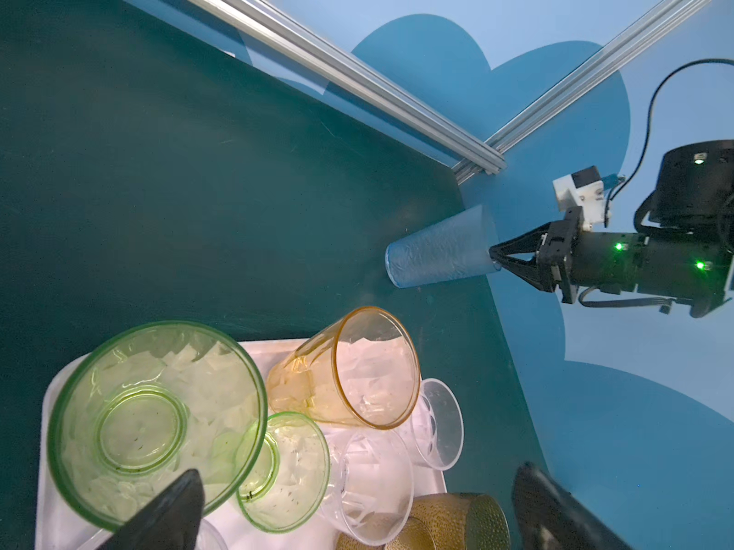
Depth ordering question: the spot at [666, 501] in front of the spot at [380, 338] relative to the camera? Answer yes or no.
No.
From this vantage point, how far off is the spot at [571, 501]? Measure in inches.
The spot at [571, 501] appears at a camera distance of 2.8 inches.
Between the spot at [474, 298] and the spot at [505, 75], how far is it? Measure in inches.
As the crow flies, the spot at [505, 75] to the spot at [474, 298] is 14.6 inches.
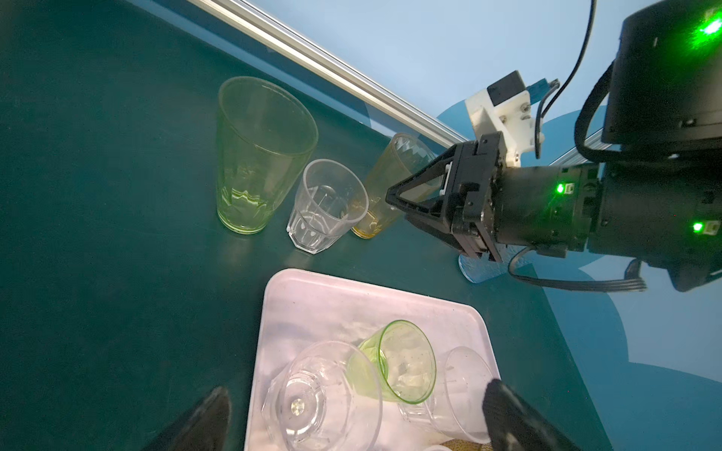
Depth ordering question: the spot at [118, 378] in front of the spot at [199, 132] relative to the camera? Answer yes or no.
Yes.
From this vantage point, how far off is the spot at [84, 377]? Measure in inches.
The spot at [84, 377] appears at a camera distance of 7.3 inches.
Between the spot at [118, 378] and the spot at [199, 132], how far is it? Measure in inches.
As the crow flies, the spot at [199, 132] to the spot at [118, 378] is 10.3 inches.
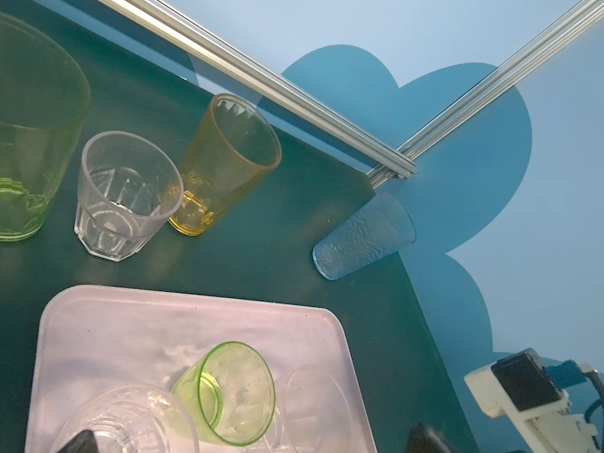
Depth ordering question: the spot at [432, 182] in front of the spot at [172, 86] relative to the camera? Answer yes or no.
No.
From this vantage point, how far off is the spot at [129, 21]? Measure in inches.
The spot at [129, 21] appears at a camera distance of 15.7 inches.
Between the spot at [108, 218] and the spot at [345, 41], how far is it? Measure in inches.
As the crow flies, the spot at [345, 41] to the spot at [108, 218] is 18.9 inches.
